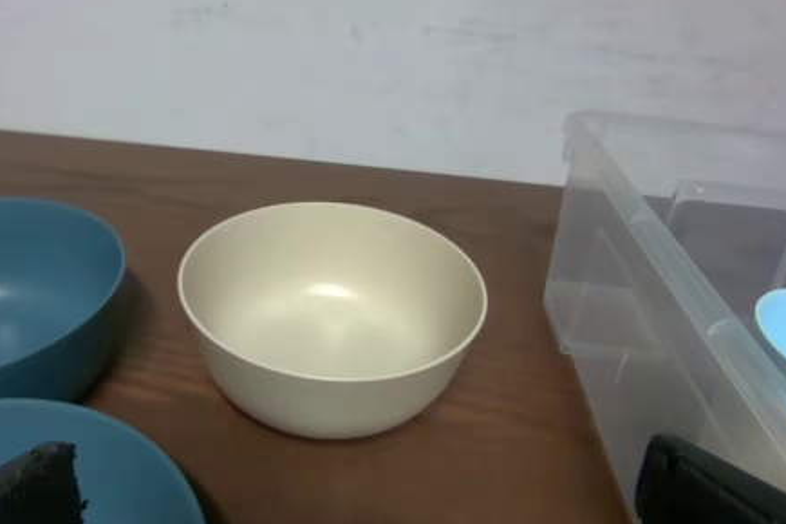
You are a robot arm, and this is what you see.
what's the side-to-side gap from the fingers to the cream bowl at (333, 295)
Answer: Left: 0.9 centimetres
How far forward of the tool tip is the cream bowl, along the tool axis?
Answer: About 26.9 centimetres
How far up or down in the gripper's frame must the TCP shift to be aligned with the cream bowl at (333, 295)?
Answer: Down: 12.0 centimetres
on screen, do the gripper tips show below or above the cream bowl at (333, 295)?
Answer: Below
